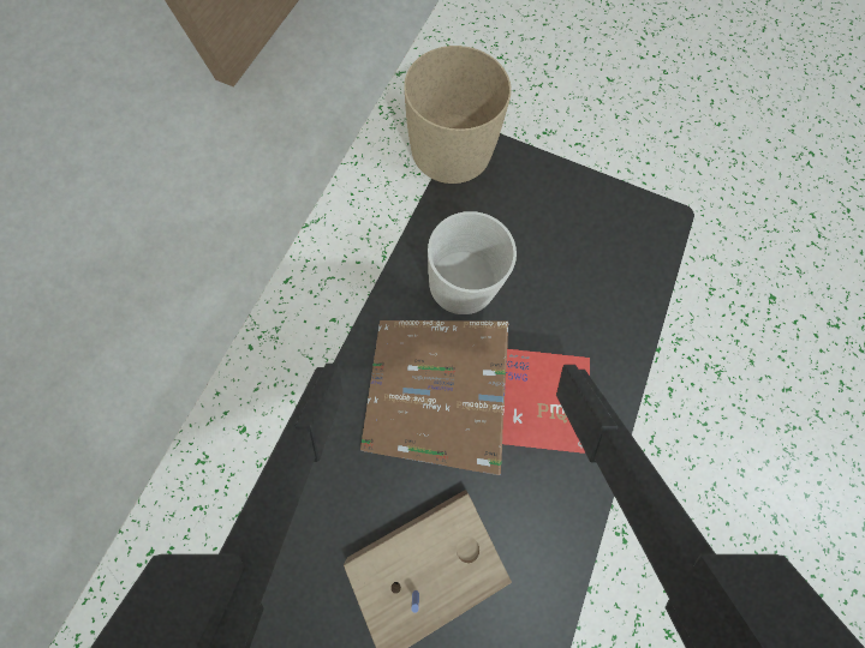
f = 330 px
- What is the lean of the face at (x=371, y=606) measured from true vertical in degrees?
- 90°
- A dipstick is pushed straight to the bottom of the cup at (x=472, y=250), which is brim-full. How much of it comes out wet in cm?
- 5.7 cm
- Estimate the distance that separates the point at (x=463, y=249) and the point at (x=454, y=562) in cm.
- 23.9 cm
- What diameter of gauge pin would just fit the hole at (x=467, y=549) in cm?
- 1.6 cm
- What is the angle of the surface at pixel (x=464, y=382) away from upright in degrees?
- 68°
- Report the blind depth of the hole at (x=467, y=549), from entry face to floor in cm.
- 0.4 cm
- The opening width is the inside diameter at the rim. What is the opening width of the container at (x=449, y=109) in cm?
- 8.2 cm
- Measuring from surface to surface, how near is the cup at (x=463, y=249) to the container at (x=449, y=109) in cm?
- 6.7 cm
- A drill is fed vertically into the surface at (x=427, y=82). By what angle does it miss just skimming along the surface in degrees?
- 1°
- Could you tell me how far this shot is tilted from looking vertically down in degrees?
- 14°
